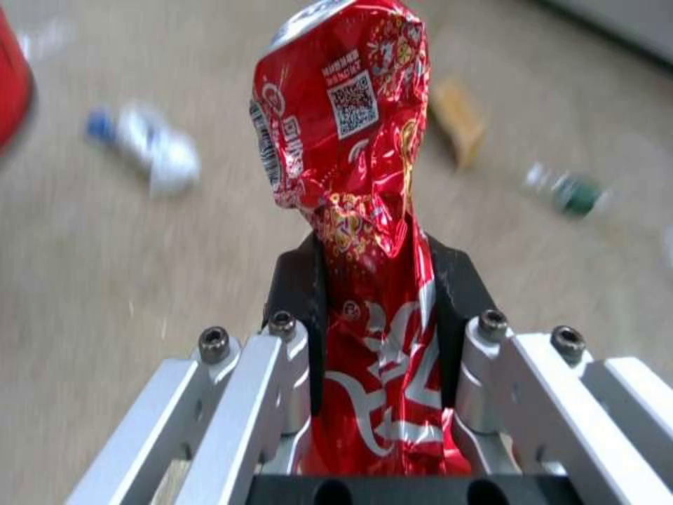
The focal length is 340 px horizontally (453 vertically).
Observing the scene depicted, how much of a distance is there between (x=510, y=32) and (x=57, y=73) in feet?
4.170

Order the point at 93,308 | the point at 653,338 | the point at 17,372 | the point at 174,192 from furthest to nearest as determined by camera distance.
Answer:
the point at 653,338
the point at 174,192
the point at 93,308
the point at 17,372

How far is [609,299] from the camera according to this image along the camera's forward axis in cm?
59.9

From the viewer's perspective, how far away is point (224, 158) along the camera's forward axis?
54.4cm

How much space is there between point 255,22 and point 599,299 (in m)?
0.819

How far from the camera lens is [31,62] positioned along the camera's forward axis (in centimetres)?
54.9

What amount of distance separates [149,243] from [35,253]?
119 millimetres

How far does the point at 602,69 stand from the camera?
119.8 centimetres

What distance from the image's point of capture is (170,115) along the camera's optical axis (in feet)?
1.858

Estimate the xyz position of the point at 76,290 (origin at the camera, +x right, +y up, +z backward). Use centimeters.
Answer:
(-29.8, -3.3, -38.5)

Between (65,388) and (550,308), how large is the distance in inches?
25.63

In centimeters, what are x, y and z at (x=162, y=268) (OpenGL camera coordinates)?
(-21.8, -1.6, -42.4)

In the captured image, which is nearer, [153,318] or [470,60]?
[153,318]

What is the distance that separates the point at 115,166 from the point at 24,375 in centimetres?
23.8

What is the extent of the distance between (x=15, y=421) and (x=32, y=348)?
0.056 m

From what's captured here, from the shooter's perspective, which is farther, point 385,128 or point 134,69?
point 134,69

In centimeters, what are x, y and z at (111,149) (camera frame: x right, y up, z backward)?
(-33.3, 11.2, -49.9)

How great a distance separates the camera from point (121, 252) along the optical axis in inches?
16.61

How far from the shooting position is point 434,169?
2.188ft

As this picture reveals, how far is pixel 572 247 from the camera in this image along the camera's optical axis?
64.7cm

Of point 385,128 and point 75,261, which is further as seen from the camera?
point 75,261

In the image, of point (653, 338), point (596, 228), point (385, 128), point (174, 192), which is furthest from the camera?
point (596, 228)

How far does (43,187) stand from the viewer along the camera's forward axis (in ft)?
1.446
